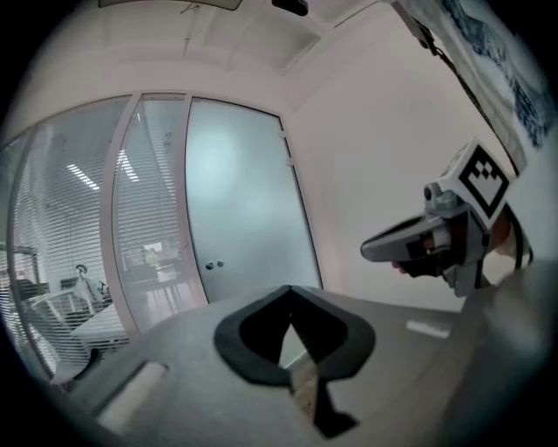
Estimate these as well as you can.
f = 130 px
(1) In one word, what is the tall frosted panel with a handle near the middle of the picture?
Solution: Door
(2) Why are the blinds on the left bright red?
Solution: They aren't red; they're whitish-grey.
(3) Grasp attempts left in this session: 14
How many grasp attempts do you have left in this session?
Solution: 14 grasp attempts
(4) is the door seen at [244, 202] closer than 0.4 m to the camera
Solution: No
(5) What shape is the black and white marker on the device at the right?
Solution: The marker is square.
